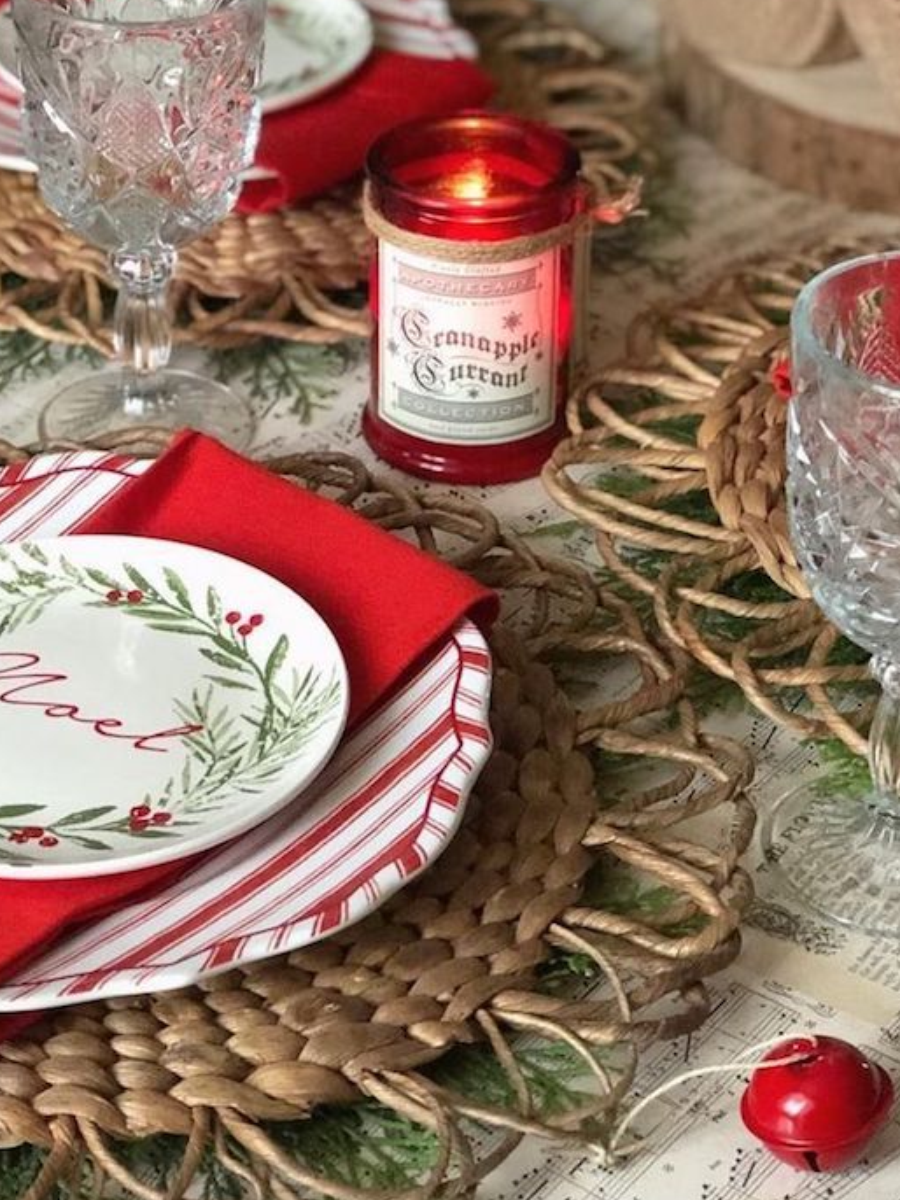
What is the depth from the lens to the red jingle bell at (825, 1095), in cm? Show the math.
Edges: (761, 1057), (875, 1137)
Physical size parallel to the image plane ~ 3.7 cm
Size in the image = sqrt((875 - 761)**2 + (1137 - 1057)**2) = 139 px
Focal length ~ 2250 px
Depth = focal length * physical size / size in the image = 2250 * 3.7 / 139 = 59.9 cm
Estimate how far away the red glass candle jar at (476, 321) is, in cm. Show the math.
Edges: (476, 114), (476, 485)
Physical size parallel to the image plane ~ 15.0 cm
Size in the image = 485 - 114 = 371 px
Depth = focal length * physical size / size in the image = 2250 * 15.0 / 371 = 91.0 cm
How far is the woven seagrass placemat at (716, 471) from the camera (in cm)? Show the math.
Edges: (824, 249), (857, 757)
Physical size parallel to the image plane ~ 19.6 cm
Size in the image = sqrt((857 - 824)**2 + (757 - 249)**2) = 509 px
Depth = focal length * physical size / size in the image = 2250 * 19.6 / 509 = 86.6 cm
